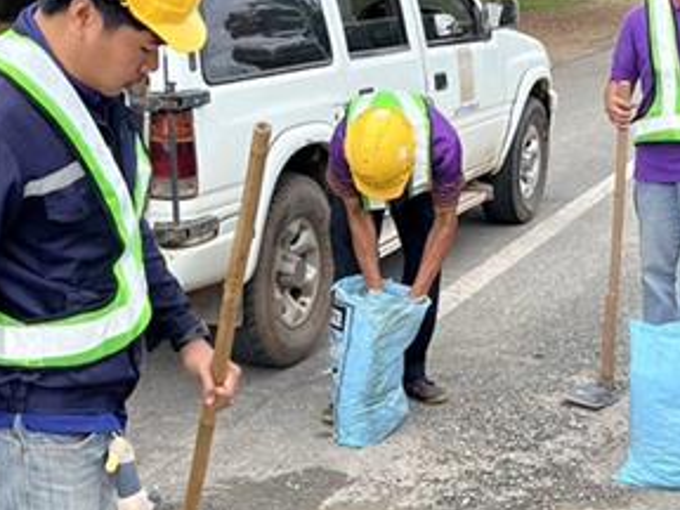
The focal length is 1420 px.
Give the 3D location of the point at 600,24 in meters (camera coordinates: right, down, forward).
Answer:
(4.66, -4.11, 25.03)

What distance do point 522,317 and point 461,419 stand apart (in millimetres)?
1425

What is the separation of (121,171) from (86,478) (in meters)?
0.55

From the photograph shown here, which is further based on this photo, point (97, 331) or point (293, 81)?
point (293, 81)

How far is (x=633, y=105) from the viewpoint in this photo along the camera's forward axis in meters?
5.17

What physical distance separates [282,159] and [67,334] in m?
3.33

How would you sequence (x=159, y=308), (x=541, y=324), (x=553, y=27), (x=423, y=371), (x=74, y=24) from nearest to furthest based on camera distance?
(x=74, y=24), (x=159, y=308), (x=423, y=371), (x=541, y=324), (x=553, y=27)

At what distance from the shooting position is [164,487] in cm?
480

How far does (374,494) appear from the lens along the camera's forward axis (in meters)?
4.77

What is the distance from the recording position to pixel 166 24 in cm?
236

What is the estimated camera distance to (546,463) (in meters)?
5.04

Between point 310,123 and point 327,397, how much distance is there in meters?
1.14

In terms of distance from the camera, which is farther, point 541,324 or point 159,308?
point 541,324

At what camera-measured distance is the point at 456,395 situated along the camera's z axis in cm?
575

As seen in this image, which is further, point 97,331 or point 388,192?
point 388,192

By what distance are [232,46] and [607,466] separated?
84.9 inches

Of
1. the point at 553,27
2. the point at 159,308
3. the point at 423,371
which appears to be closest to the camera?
the point at 159,308

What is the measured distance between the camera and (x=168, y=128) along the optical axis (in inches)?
203

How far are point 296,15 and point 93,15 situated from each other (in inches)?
148

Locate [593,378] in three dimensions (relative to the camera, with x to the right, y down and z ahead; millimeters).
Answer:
(1071, 523, 5953)

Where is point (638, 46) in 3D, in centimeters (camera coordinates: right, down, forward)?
(110, -77, 516)

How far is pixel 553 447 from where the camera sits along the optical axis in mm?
5200

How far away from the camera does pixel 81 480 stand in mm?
2554
